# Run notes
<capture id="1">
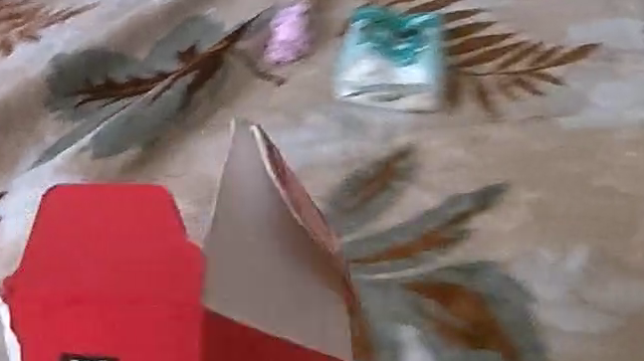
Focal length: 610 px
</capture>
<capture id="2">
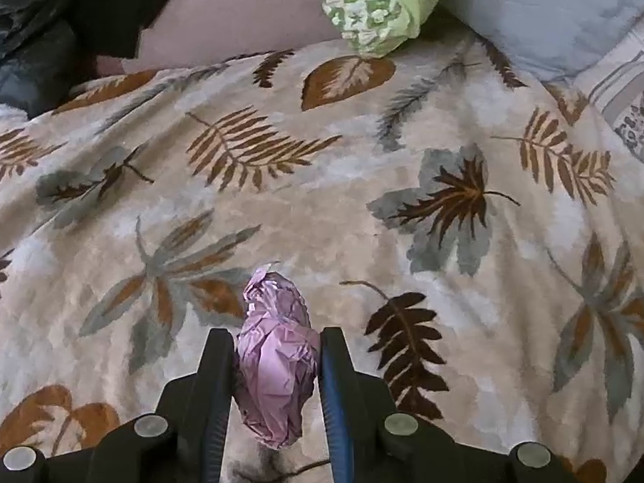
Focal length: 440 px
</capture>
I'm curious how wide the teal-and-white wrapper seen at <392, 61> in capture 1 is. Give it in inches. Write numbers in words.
two inches

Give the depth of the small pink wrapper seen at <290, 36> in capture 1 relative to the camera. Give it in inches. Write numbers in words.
thirteen inches

